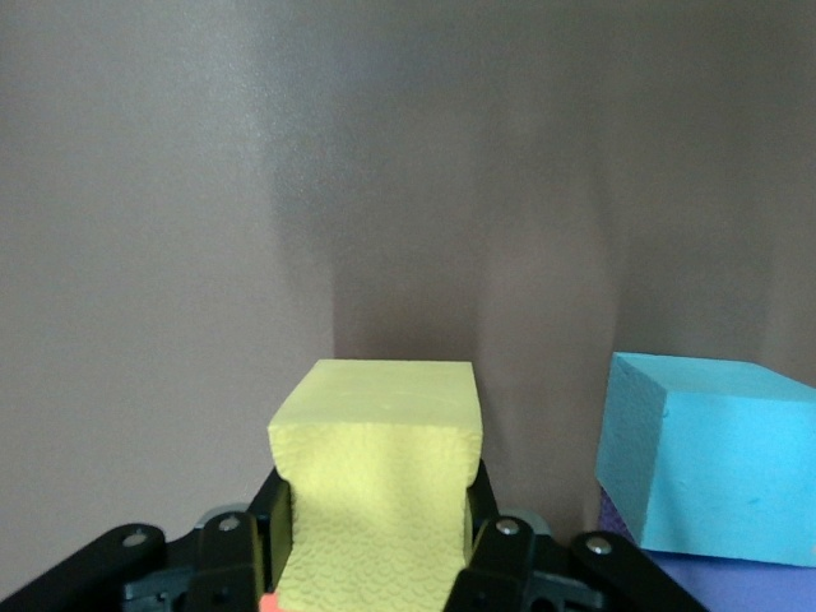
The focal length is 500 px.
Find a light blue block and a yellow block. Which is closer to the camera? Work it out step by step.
Light blue block: at (706, 460), depth ≈ 16.5 cm
Yellow block: at (378, 473), depth ≈ 13.9 cm
Depths: 13.9 < 16.5
Closer: yellow block
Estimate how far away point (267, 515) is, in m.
0.123
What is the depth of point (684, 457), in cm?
16.5
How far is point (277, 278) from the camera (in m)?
0.208
